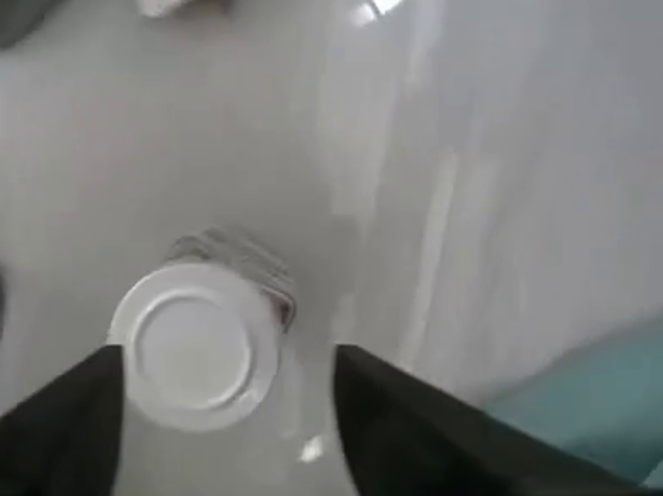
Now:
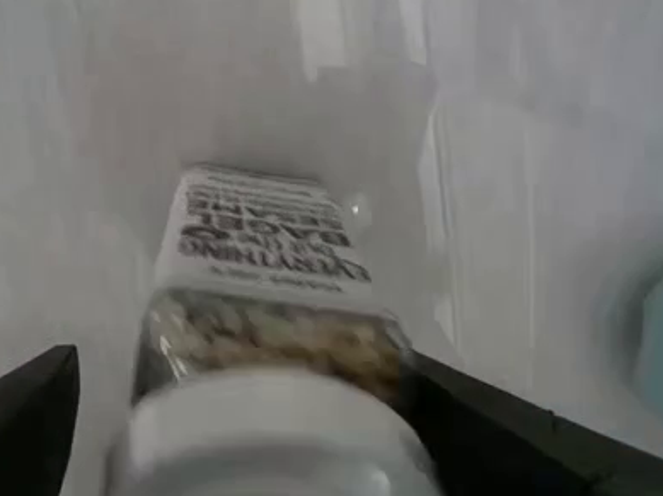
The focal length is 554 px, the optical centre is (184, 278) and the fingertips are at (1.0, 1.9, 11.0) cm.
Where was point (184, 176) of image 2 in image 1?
[210, 224]
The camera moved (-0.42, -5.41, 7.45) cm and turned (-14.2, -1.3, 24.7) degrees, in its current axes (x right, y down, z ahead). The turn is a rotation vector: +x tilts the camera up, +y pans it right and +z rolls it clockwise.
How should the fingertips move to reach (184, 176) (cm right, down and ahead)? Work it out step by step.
Match in image 1: (210, 224)
Lens distortion: small
With the camera's turn undone = (210, 224) rotated by (14.2, 1.3, -24.7) degrees = (167, 74)
Disparity in y = 74 - 176 = -102 px
Pixels from centre = 74 - 278 = -204 px
Depth = (focal length * move down - pixels from centre * move ahead) / disparity = (554 * (-5.41) - (-204) * 7.45) / (-102) = (-2997.14 - (-1519.8)) / (-102) = -1477.34 / (-102) = 14.5 cm
Right of the camera = (x - centre x) * depth / focal length = (184 - 184) * 14.5 / 554 = 0.0 cm
Down from the camera = (y - centre y) * depth / focal length = (176 - 278) * 14.5 / 554 = -2.7 cm
Offset = (right, down, depth) - fingertips = (0.0, -2.7, 14.5) - (1.0, 1.9, 11.0) = (-1.0, -4.6, 3.5) cm
Between the fingers? no
